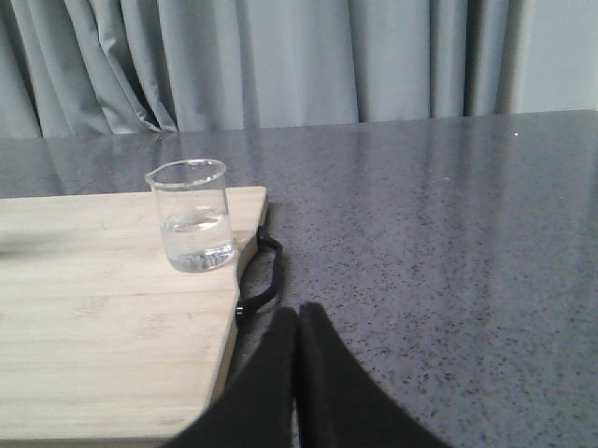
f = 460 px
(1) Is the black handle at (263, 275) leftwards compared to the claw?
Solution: yes
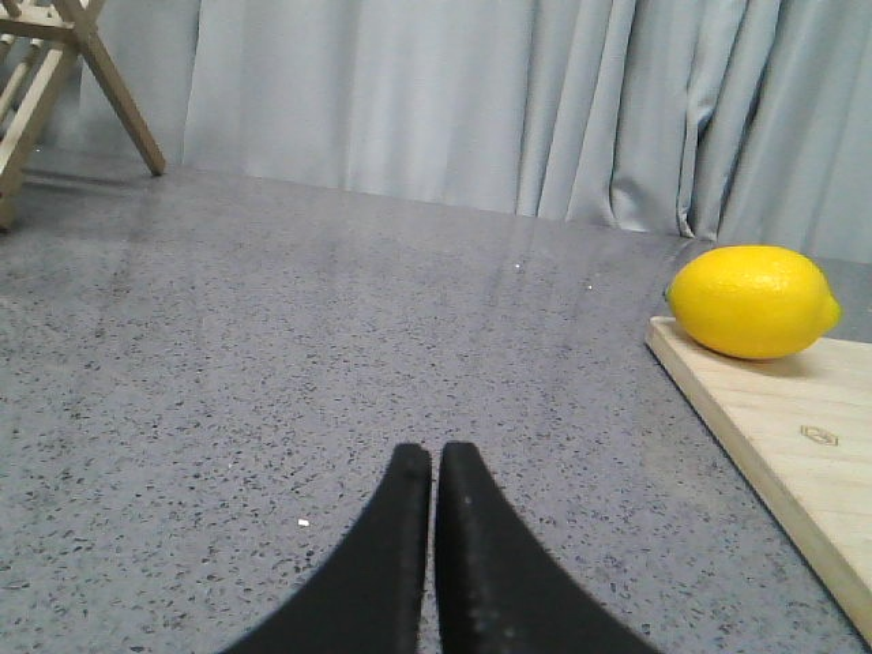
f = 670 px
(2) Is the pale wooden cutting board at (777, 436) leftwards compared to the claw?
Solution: no
